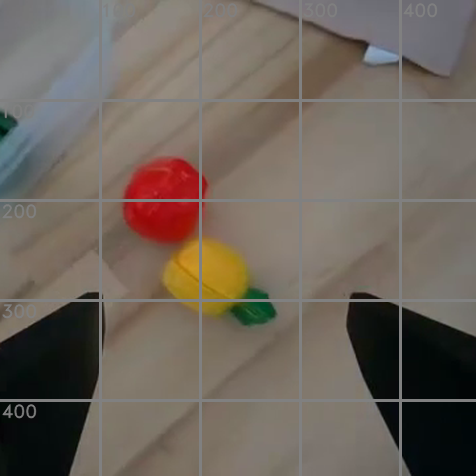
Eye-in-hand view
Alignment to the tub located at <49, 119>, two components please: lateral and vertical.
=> left: 4.5 inches / up: 1.3 inches
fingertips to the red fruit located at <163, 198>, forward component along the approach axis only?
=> 6.3 inches
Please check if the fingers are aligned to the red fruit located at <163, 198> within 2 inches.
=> yes
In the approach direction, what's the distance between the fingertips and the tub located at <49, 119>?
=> 9.2 inches
